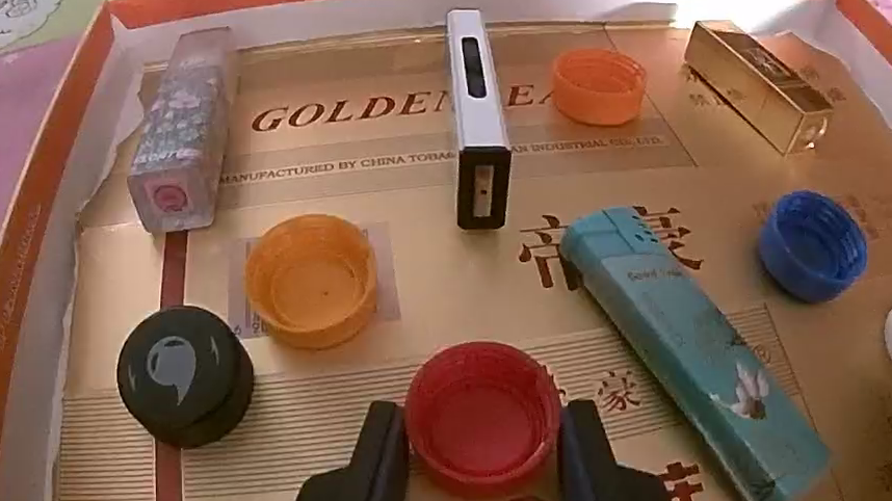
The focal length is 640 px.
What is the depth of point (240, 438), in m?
0.125
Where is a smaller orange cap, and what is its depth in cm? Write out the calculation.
Position in the image: (600, 86)
Opposite edges: (551, 85), (646, 89)
Span in the image = sqrt((646 - 551)^2 + (89 - 85)^2) = 95 px
Physical span ≈ 3.0 cm
Distance = focal length * physical span / span in the image = 640 * 3.0 / 95 = 20.2 cm
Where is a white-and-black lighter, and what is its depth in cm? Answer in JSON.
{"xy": [478, 133], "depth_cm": 14.4}
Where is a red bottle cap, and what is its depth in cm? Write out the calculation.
Position in the image: (483, 419)
Opposite edges: (482, 341), (482, 497)
Span in the image = 497 - 341 = 156 px
Physical span ≈ 3.1 cm
Distance = focal length * physical span / span in the image = 640 * 3.1 / 156 = 12.7 cm
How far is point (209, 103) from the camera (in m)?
0.161
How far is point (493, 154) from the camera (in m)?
0.142
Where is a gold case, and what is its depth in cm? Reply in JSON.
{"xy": [759, 86], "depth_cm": 19.4}
